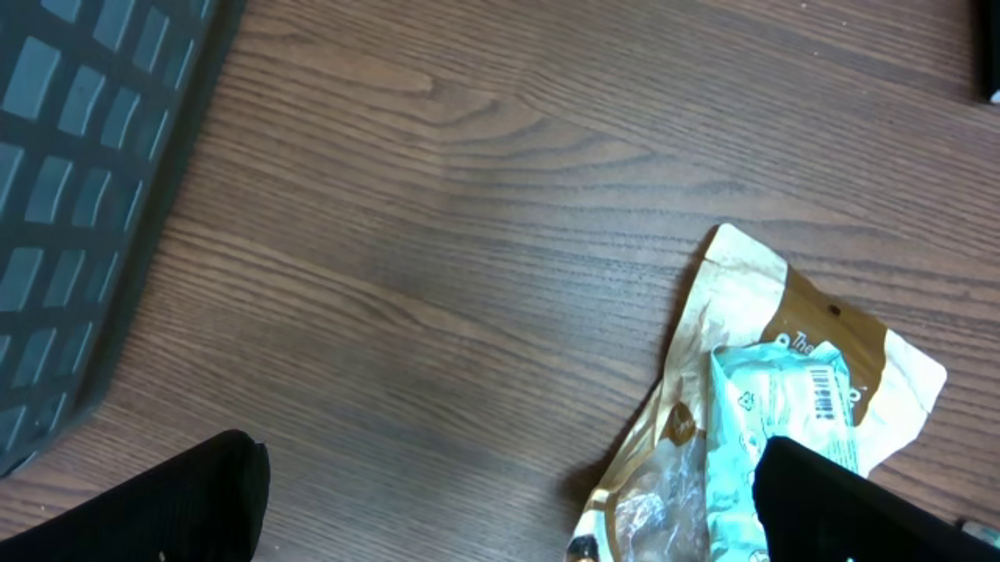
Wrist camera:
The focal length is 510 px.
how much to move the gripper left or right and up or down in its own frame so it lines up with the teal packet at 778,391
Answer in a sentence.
Move 13.1 cm to the right and 7.9 cm down.
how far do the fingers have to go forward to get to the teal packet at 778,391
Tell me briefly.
12.1 cm from the fingertips.
